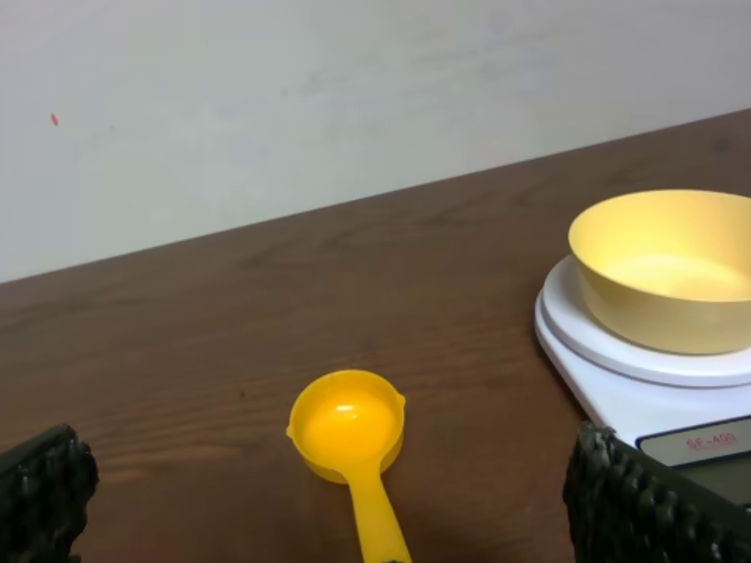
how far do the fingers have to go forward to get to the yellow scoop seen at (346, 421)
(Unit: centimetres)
About 16.9 centimetres.
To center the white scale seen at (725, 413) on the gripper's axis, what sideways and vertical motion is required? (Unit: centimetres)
Right by 19.5 centimetres, down by 9.6 centimetres.
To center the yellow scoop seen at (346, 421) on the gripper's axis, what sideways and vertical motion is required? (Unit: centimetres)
Right by 0.8 centimetres, down by 13.9 centimetres.
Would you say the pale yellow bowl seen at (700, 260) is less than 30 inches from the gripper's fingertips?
Yes.
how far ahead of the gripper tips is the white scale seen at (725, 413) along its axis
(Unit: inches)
About 4.9 inches.
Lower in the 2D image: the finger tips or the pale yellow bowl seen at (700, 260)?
The finger tips.
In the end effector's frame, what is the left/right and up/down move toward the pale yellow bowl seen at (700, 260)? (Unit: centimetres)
Right by 22.8 centimetres, down by 5.4 centimetres.
